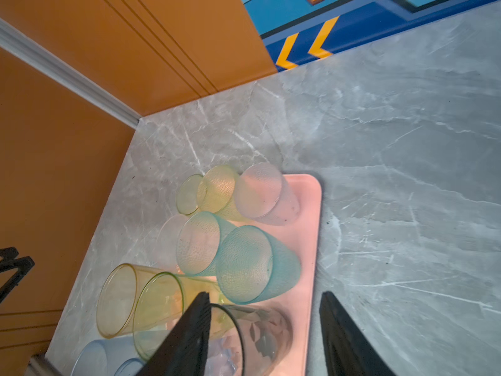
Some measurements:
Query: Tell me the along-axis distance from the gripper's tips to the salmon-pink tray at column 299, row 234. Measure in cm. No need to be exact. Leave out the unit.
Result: 21
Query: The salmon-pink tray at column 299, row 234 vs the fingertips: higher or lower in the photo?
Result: higher
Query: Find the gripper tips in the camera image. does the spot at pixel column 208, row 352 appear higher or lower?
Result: lower
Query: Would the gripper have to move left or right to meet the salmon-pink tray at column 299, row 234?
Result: right
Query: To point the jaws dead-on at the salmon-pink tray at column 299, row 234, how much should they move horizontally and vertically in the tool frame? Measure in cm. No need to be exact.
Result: right: 5; down: 13
